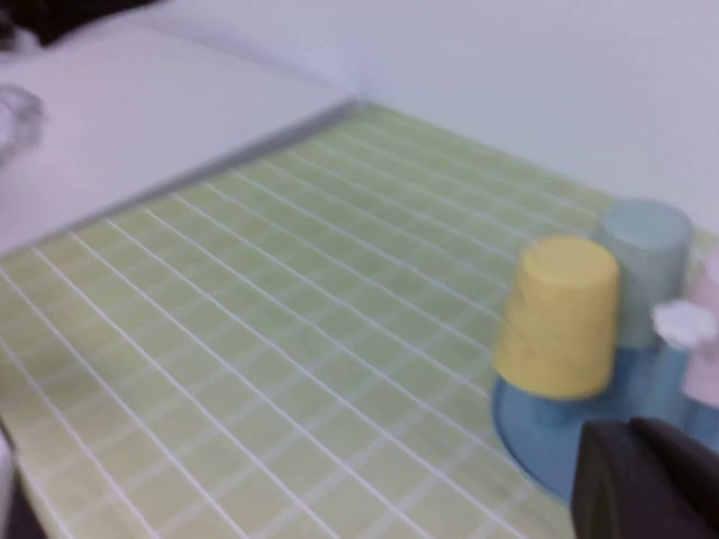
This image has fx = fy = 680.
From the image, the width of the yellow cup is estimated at 70 millimetres.
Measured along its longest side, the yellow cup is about 104 millimetres.
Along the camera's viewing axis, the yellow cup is 417 millimetres out.
